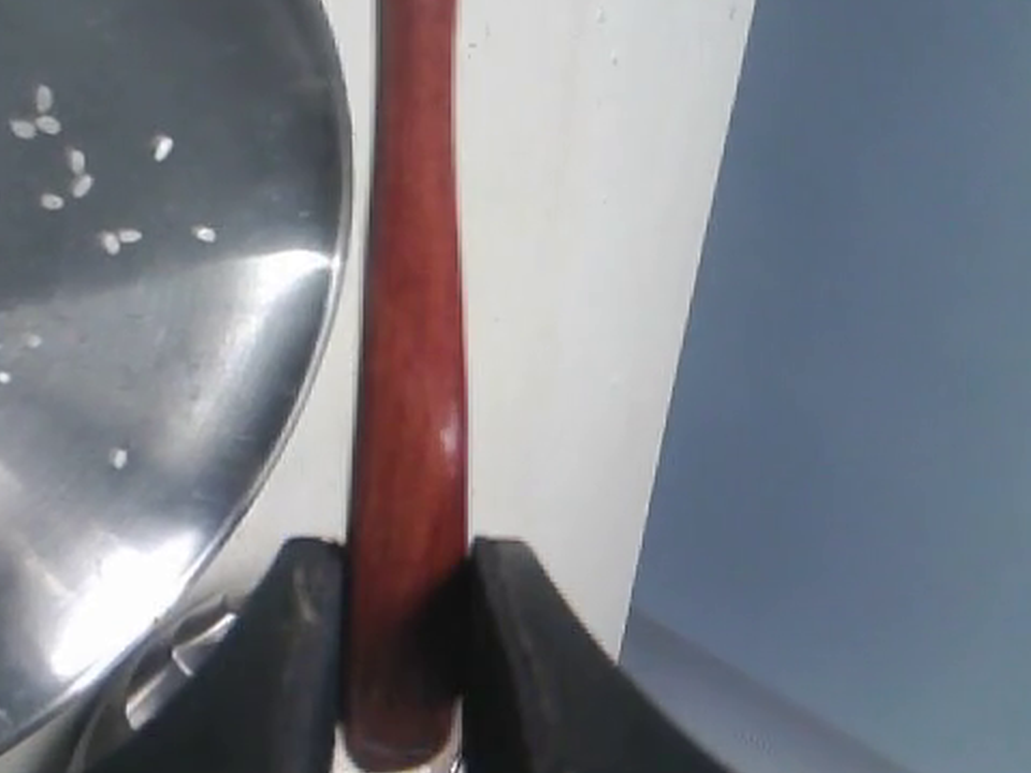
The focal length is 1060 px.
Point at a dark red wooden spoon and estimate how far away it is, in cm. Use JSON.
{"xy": [411, 248], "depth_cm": 11.0}
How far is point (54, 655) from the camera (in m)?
0.245
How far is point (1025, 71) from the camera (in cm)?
63.4
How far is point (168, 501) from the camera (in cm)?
26.2
